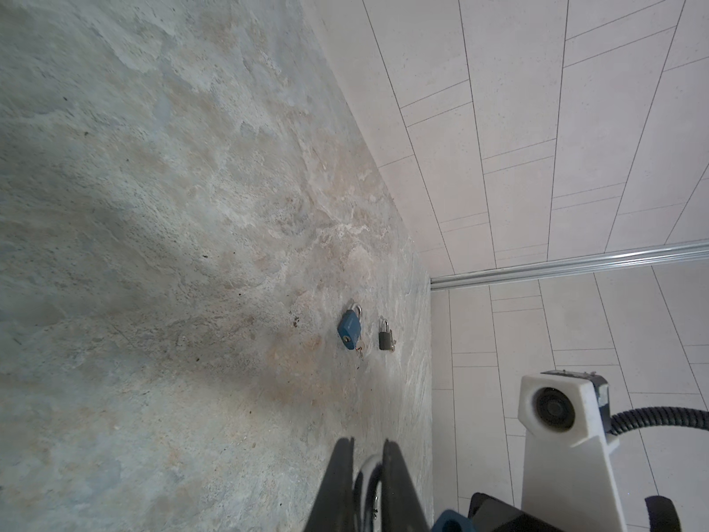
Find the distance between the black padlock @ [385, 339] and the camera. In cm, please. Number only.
50.3
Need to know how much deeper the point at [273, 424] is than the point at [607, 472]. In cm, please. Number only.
11.3
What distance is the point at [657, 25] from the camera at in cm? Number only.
42.1
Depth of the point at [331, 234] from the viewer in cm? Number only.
40.3
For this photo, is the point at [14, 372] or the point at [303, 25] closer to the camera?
point at [14, 372]
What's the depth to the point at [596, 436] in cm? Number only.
14.9
